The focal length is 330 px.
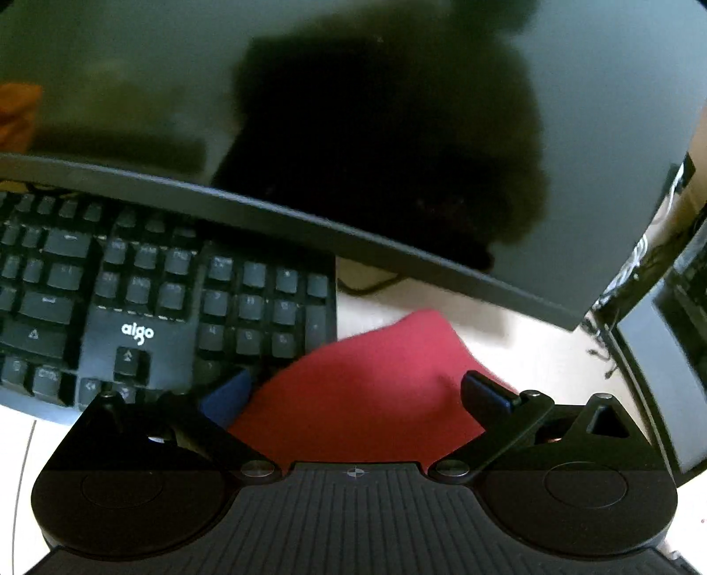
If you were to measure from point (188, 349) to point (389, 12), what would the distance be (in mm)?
212

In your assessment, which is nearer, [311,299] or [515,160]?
[515,160]

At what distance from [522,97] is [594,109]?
0.064m

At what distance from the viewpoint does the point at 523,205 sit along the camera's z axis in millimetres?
186

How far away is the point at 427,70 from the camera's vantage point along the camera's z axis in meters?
0.133

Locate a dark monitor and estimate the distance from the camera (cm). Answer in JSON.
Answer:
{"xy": [398, 133], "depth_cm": 15.5}

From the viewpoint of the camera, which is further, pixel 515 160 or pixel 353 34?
pixel 515 160

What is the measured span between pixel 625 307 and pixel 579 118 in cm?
50.8

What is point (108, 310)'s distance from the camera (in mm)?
160

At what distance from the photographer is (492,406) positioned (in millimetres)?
107

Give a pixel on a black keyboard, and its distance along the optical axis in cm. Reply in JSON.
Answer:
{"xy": [155, 292], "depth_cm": 18.0}

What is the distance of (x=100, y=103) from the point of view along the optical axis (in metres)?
0.117

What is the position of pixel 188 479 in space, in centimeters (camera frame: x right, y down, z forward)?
(-3.4, 3.9, 5.3)

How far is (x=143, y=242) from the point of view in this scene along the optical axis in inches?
7.39

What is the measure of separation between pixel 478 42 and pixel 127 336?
0.256 metres

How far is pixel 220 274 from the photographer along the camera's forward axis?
0.206 m

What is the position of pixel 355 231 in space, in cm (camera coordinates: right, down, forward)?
(0.2, -3.6, 18.9)

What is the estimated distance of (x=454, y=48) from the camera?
0.411 ft

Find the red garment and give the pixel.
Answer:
(389,354)
